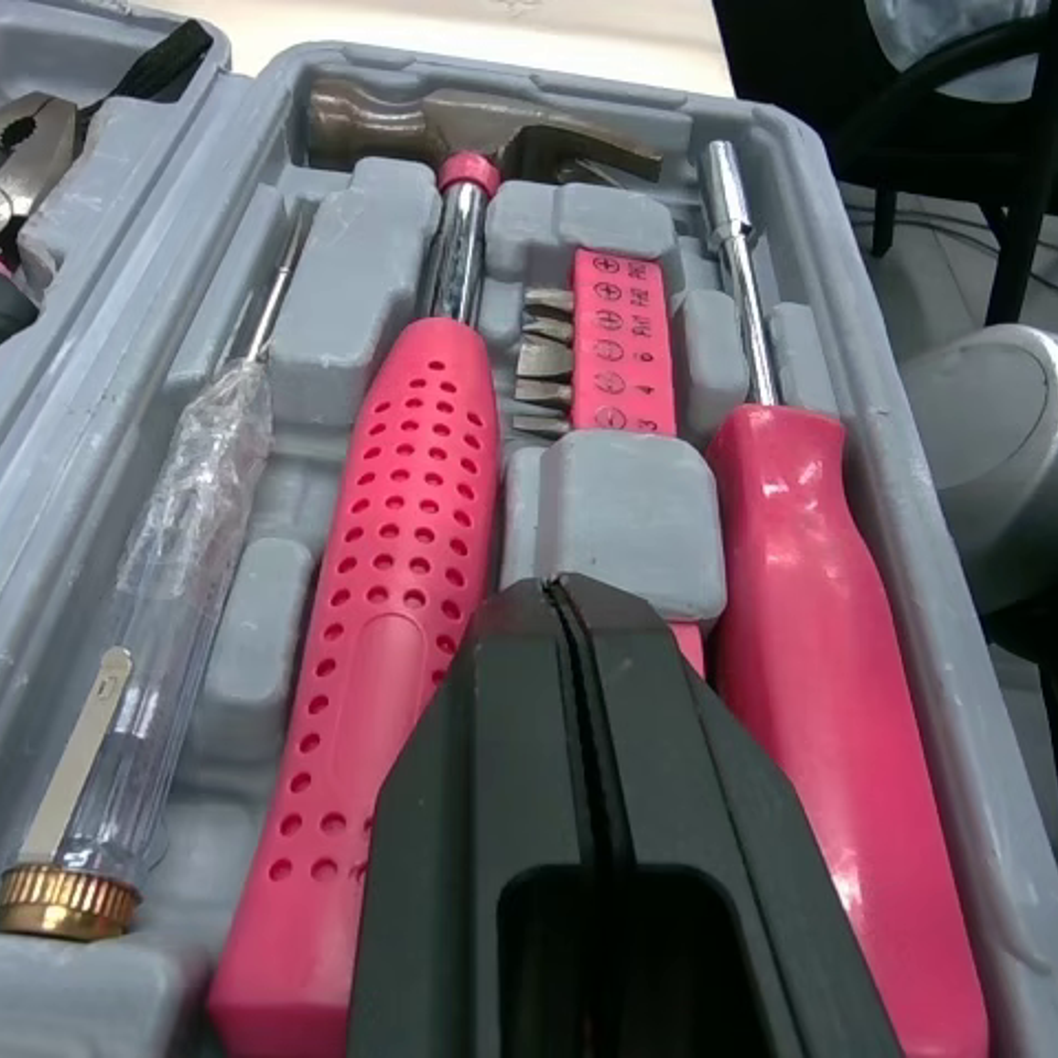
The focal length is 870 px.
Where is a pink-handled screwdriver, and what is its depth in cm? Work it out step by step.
Location: (812, 682)
Edge pixels: (721, 629), (884, 590)
Span in the image = √((884 − 721)² + (629 − 590)²) = 168 px
Physical span ≈ 2.1 cm
Distance from the camera = focal length × physical span ÷ span in the image = 870 × 2.1 ÷ 168 = 10.9 cm
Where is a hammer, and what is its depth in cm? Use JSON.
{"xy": [402, 589], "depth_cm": 10.1}
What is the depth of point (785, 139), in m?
0.176
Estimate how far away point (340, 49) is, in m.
0.174
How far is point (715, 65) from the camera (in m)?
0.239
